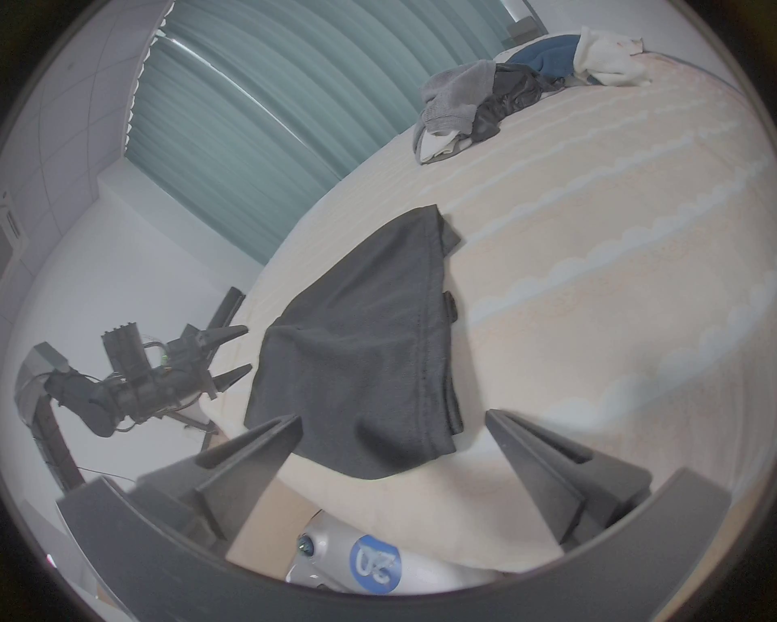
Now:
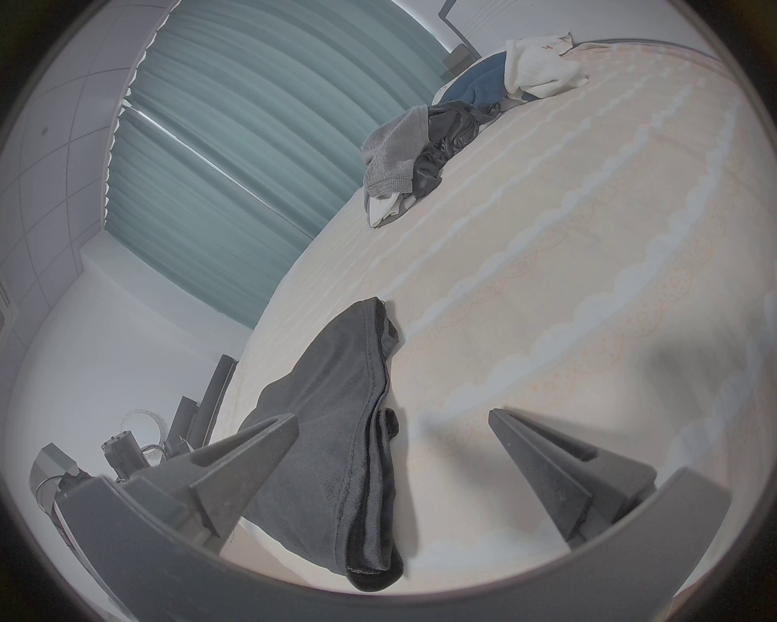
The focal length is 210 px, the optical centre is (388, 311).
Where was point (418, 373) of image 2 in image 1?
[477, 271]
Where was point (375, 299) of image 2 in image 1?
[436, 207]
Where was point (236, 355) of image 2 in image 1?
[245, 287]
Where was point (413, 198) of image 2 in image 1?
[469, 141]
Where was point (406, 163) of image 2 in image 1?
[469, 107]
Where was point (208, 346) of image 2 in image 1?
[217, 277]
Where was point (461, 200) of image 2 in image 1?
[522, 147]
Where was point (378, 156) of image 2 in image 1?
[442, 94]
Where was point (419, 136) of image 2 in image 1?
[483, 87]
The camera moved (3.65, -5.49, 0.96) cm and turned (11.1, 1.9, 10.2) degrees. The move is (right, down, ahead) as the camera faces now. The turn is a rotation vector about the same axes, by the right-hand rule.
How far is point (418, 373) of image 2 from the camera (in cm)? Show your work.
Same point in image 1: (477, 271)
Lens distortion: small
Without the rotation = (477, 271) rotated by (-11.1, -1.9, -10.2) degrees = (462, 298)
Shift in y = 298 - 373 = -75 px
Pixels from centre = 298 - 311 = -13 px
Depth = (focal length × move down - pixels from centre × move ahead) / shift = (210 × (-5.49) - (-13) × 0.96) / (-75) = (-1152.9 - (-12.48)) / (-75) = -1140.42 / (-75) = 15.2 cm
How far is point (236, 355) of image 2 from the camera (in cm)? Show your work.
Same point in image 1: (245, 287)
Lens distortion: too large to triangulate
Depth ≈ 215.1 cm
